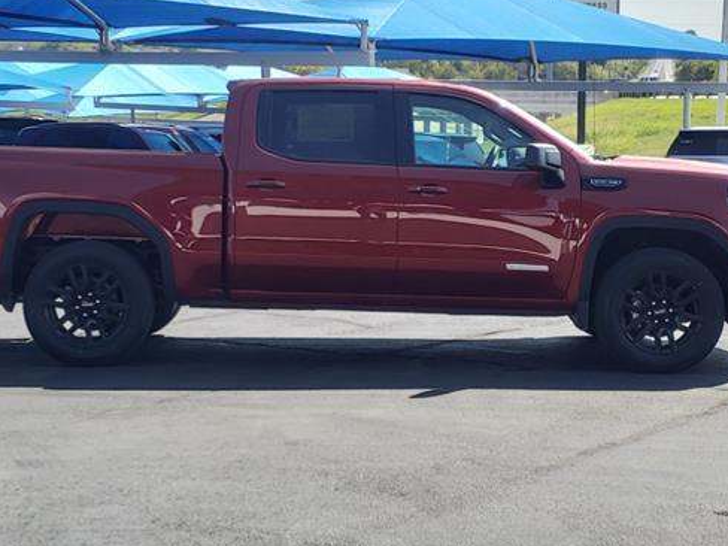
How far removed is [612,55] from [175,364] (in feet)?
52.6

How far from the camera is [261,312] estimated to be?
1112 cm

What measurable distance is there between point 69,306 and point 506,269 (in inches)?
120

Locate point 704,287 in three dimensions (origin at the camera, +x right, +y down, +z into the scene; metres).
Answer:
(2.28, 0.09, 8.12)

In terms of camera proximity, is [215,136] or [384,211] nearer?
[384,211]

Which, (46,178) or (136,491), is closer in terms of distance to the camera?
(136,491)

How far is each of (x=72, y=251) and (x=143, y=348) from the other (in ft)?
3.87

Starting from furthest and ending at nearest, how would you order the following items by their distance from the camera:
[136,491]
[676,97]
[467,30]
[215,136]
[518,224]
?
[676,97] > [467,30] > [215,136] > [518,224] > [136,491]

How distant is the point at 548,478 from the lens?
5.82 meters

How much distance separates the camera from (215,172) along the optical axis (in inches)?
324

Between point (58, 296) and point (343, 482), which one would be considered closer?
point (343, 482)

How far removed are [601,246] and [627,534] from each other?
3.44 m

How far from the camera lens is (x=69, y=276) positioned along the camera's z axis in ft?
27.6

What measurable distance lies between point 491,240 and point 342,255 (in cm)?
101

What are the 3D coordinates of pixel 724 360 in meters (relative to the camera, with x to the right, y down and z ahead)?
(2.59, 0.63, 8.75)

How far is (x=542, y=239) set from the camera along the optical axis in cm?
810

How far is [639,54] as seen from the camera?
2215 centimetres

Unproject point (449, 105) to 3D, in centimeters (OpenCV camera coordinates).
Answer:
(59, -116, 832)

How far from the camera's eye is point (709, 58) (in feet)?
74.8

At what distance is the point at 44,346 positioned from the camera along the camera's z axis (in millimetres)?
8432

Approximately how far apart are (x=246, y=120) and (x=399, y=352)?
211cm

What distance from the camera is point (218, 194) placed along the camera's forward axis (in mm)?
8225

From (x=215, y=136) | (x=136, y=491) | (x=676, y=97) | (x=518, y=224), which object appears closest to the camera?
(x=136, y=491)
